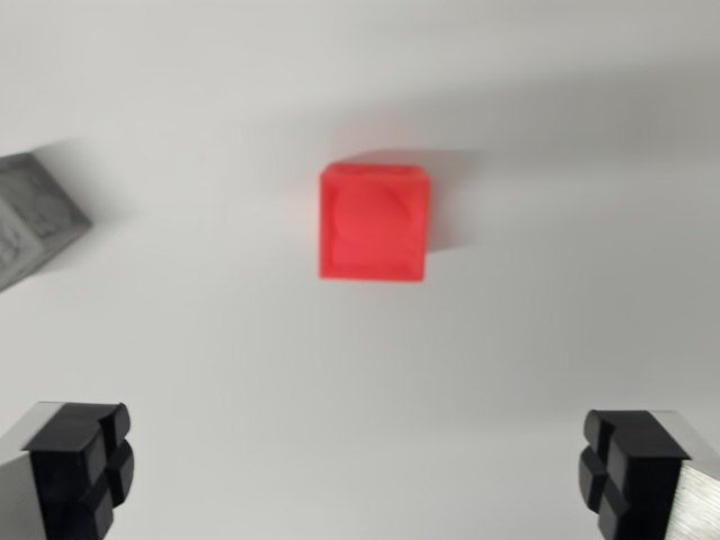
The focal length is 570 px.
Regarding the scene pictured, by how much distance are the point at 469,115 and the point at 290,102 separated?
0.099 m

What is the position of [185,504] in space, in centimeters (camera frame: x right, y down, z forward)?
(-12.6, 16.0, 39.5)

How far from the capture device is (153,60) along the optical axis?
0.311 meters

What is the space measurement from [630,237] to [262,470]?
0.909 ft

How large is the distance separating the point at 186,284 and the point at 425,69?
0.618 ft

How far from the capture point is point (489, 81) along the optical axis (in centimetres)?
31.2

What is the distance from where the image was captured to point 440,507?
1.287 feet

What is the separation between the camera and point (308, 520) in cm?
39.7

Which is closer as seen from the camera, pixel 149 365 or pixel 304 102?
pixel 304 102

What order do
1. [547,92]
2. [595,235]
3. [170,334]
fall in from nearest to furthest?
[547,92] → [595,235] → [170,334]

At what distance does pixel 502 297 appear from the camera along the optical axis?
0.347 metres

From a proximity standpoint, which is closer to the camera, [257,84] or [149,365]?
[257,84]

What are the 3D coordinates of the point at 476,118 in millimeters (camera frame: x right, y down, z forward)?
(60, -85, 318)

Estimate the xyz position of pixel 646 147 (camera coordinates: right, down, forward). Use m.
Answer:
(0.155, -0.069, 0.320)

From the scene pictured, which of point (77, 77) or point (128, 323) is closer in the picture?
point (77, 77)

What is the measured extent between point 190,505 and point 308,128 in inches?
10.54

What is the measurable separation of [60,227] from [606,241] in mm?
308

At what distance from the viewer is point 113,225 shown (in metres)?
0.338

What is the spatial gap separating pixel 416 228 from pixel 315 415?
15.8 cm

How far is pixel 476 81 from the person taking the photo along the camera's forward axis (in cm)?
31.2

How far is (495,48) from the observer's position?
0.307m

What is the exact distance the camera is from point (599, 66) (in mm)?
309

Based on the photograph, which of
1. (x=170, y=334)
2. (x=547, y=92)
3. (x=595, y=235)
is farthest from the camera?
(x=170, y=334)
